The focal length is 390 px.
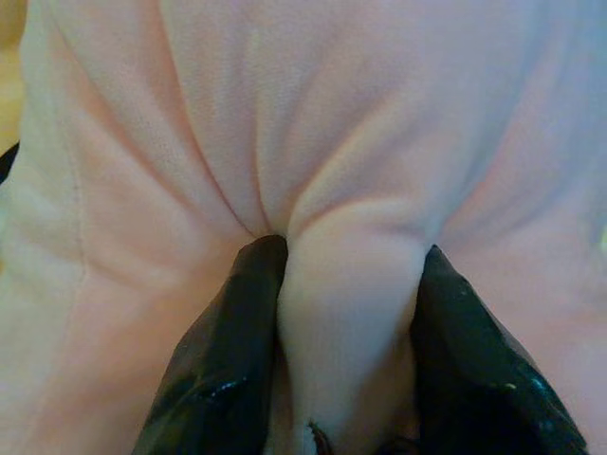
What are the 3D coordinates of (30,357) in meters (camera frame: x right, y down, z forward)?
(-0.066, 0.031, 0.093)

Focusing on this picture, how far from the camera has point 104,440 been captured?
88mm

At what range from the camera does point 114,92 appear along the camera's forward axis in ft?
0.275

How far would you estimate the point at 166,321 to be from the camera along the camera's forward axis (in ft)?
0.325

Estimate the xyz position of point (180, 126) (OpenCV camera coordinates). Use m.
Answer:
(-0.028, -0.022, 0.084)

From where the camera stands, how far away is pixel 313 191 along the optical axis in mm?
77

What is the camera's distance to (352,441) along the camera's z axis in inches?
2.75

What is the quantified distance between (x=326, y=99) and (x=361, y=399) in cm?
5.5

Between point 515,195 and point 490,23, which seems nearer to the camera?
point 490,23

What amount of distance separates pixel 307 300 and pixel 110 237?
5.6cm

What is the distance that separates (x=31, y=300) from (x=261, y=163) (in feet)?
0.227

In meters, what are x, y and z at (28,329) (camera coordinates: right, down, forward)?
(-0.069, 0.025, 0.096)

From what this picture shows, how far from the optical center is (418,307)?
0.237 feet

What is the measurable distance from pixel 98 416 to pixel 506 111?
0.114m

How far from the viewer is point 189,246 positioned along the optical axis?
0.099 metres

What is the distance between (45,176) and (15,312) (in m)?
0.035

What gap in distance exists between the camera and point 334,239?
2.88 inches

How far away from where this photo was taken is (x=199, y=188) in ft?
0.302

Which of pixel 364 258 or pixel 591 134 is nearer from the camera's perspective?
pixel 364 258

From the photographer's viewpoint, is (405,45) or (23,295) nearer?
(405,45)

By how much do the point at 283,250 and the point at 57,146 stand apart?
0.059m
